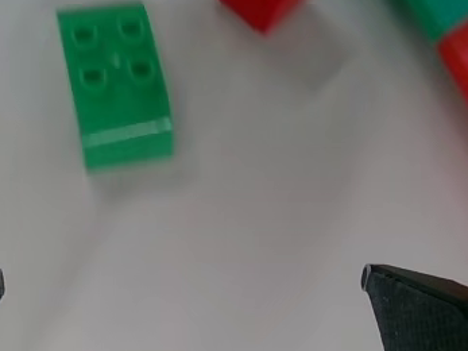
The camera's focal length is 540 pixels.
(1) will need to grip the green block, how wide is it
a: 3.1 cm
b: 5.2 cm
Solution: a
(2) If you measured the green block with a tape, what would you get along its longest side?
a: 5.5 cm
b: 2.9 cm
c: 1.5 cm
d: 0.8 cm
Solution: a
